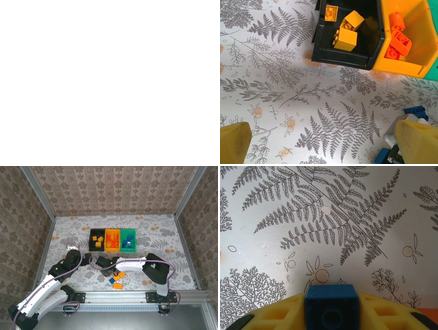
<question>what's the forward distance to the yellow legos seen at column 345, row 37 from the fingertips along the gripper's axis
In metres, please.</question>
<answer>0.223 m</answer>
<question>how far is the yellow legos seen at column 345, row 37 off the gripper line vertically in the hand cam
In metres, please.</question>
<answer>Up by 0.012 m</answer>
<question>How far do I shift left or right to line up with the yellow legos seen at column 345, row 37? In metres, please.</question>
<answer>Right by 0.049 m</answer>
